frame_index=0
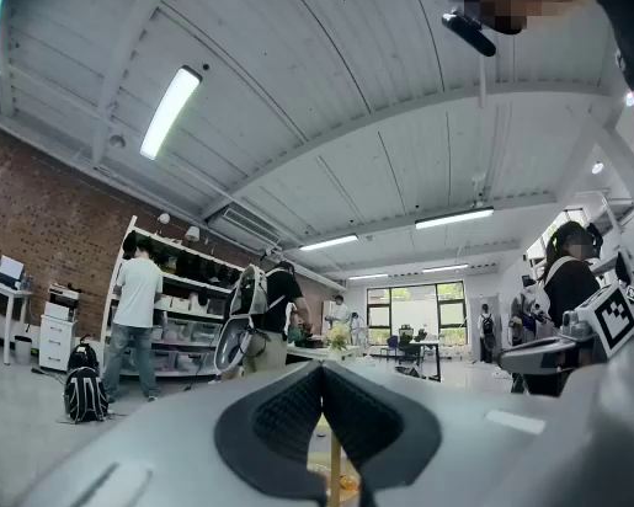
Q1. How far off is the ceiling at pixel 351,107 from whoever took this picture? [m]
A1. 1.56

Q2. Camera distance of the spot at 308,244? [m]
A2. 3.71

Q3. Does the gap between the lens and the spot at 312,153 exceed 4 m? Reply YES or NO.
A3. NO

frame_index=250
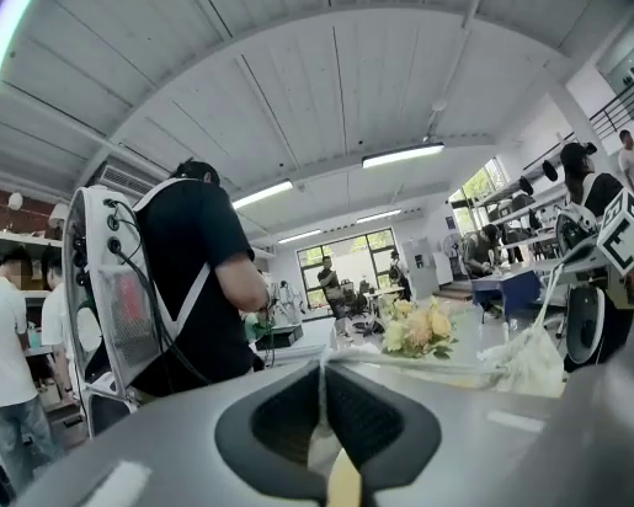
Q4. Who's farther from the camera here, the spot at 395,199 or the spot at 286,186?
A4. spot at 395,199

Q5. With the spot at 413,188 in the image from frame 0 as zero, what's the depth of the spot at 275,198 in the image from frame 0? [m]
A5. 0.48

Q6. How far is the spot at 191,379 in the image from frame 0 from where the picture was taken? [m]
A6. 2.04

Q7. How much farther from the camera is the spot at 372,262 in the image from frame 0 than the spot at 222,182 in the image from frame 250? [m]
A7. 2.62

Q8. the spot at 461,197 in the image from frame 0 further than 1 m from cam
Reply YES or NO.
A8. YES

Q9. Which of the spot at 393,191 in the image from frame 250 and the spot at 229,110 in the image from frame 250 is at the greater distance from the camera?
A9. spot at 393,191 in the image from frame 250

